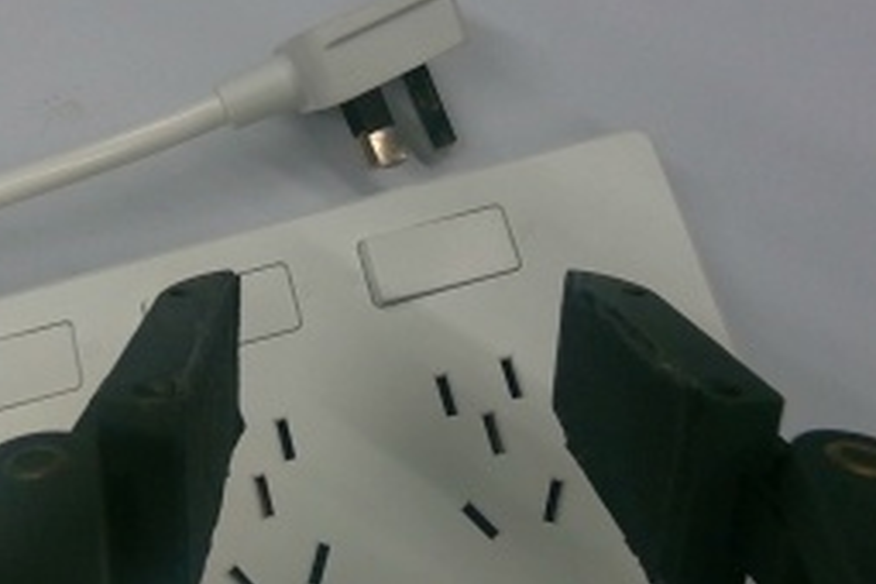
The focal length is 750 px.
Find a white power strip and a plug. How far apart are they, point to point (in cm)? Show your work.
White power strip: pixel (417, 537), depth ≈ 13.4 cm
Plug: pixel (365, 49), depth ≈ 14.8 cm
Offset in the image plane ≈ 9.2 cm
Depth offset = 14.8 - 13.4 = 1.4 cm
Distance = √(offset in the image plane² + depth offset²) = √(9.2² + 1.4²) = 9.3 cm
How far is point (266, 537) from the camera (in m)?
0.136
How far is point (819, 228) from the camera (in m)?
0.167
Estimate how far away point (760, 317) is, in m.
0.163
